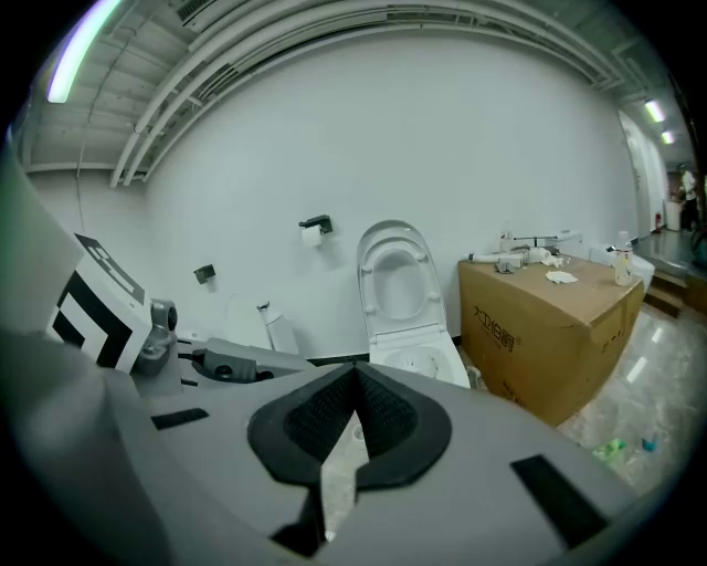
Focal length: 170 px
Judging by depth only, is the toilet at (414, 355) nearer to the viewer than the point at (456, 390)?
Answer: No.
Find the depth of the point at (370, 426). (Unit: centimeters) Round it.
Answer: 8 centimeters.
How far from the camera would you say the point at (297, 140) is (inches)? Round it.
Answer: 34 inches.
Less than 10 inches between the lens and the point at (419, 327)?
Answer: No.
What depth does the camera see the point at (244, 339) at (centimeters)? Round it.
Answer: 92 centimeters.
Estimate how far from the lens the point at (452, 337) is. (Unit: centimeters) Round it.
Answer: 112 centimeters.
